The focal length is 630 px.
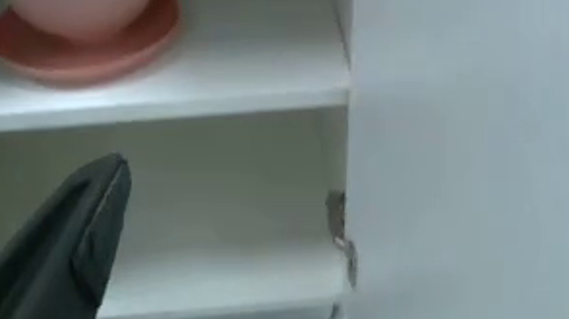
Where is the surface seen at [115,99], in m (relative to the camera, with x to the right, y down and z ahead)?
(-0.138, -0.048, 0.527)

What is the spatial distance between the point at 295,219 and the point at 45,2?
381 millimetres

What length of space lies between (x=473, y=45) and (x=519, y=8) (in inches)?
1.80

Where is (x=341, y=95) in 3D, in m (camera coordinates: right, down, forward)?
(0.047, -0.053, 0.529)

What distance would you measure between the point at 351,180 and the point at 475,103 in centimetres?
26.8

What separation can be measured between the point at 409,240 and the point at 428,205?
5.7 centimetres

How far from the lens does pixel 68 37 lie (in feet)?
1.813

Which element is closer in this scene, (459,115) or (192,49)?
(459,115)

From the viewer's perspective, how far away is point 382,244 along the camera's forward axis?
520 mm

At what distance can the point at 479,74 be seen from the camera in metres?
0.307

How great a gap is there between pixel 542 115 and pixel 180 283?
544 mm

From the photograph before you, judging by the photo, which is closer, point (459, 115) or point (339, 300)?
point (459, 115)

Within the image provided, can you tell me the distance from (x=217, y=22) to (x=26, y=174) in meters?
0.409

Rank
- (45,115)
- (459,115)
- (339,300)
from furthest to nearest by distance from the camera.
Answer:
1. (339,300)
2. (45,115)
3. (459,115)

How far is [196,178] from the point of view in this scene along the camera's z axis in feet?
2.735

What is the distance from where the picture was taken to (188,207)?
80.2cm

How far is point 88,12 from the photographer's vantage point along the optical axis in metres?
0.535

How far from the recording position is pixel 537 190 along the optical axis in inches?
10.88

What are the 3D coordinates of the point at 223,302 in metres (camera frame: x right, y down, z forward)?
(-0.069, 0.161, 0.705)

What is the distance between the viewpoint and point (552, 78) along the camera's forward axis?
25.0 cm

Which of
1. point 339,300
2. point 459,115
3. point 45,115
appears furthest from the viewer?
point 339,300

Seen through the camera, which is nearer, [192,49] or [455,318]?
[455,318]

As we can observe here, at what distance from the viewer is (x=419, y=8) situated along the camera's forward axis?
361mm
